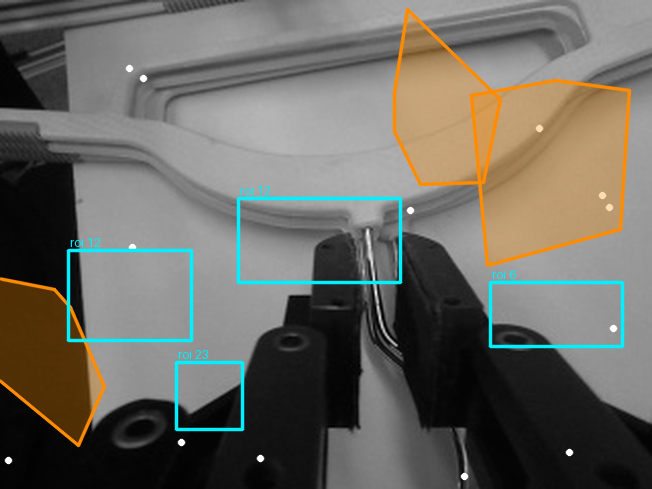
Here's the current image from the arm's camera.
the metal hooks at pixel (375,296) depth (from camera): 10 cm
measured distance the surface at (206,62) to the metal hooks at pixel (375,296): 11 cm
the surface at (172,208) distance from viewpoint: 14 cm
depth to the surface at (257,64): 16 cm
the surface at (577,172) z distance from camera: 12 cm
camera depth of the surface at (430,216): 13 cm
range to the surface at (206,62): 16 cm
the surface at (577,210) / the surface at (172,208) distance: 12 cm
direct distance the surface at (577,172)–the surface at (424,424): 9 cm
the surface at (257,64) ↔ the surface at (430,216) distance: 8 cm
